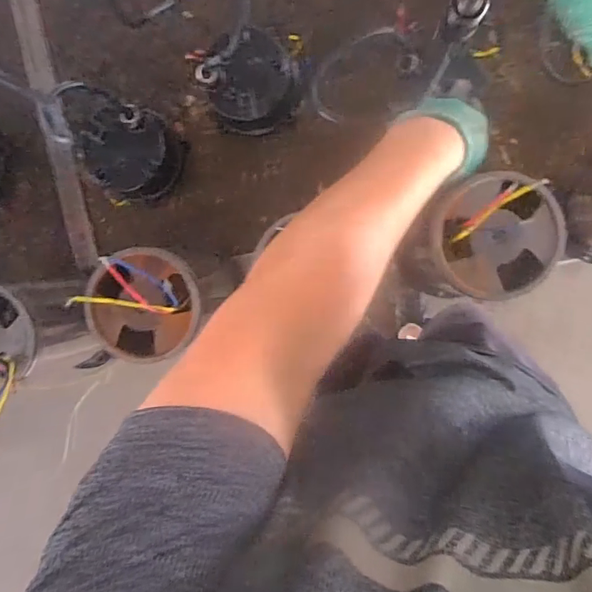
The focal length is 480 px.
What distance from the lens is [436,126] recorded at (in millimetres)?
424

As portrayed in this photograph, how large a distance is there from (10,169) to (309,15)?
18.70 inches

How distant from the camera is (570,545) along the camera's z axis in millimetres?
231

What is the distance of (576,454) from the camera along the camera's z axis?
1.368 feet

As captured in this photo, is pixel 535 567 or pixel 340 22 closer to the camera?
pixel 535 567

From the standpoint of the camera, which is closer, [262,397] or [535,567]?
[535,567]

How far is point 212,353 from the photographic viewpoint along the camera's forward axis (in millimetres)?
289

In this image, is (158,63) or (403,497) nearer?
(403,497)

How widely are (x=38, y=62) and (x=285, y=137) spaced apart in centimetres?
36.8

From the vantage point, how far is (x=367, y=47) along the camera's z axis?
0.62m

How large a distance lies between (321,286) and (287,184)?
36.5 centimetres

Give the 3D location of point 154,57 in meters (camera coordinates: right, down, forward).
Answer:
(-0.196, -0.329, 0.657)

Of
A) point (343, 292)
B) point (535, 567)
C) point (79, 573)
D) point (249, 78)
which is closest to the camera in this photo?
point (79, 573)

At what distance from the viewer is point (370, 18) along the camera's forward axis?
0.62 m

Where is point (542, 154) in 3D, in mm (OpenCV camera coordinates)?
(318, -183, 613)

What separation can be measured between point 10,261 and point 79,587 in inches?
25.30

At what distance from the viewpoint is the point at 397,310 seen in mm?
1357

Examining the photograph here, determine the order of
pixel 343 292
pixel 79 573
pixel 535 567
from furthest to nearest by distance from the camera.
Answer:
pixel 343 292 > pixel 535 567 > pixel 79 573

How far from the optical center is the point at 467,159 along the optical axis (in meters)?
0.43

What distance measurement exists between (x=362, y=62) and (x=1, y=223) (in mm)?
562

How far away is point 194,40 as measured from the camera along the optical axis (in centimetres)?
64.6

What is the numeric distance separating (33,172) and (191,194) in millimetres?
259

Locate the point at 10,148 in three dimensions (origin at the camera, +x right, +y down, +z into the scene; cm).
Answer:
(-40.8, -21.2, 68.1)
